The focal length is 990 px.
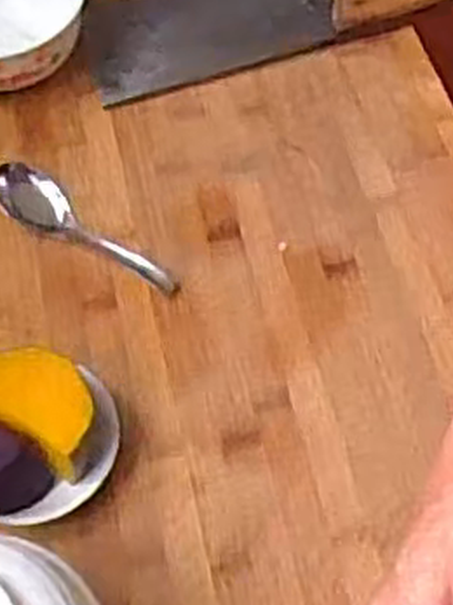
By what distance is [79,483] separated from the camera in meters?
0.528

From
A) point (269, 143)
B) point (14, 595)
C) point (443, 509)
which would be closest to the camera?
point (443, 509)

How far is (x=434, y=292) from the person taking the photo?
0.618m

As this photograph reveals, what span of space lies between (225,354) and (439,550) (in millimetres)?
260

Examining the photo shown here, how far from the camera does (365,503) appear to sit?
1.798 feet

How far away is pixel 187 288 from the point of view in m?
0.616

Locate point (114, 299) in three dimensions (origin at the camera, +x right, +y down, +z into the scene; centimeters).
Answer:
(-6.9, -0.2, 60.7)

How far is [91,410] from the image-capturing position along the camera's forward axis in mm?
514

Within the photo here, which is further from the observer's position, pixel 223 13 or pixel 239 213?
pixel 223 13

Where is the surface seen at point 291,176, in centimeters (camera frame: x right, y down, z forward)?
(4.3, -8.4, 66.3)

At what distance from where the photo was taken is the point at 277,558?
530 millimetres

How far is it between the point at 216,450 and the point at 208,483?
0.066 ft

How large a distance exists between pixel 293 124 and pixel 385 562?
0.993 feet

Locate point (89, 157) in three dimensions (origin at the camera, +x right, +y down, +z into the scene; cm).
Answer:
(-9.4, -9.9, 67.0)

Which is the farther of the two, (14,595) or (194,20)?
(194,20)

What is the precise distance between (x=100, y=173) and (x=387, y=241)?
0.638 ft

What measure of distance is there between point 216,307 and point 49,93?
20.9cm

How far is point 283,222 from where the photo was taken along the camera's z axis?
2.113 ft

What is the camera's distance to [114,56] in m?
0.709

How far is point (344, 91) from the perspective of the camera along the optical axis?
27.63 inches

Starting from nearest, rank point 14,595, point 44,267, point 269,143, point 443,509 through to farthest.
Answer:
point 443,509 < point 14,595 < point 44,267 < point 269,143

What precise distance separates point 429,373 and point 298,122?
0.204m
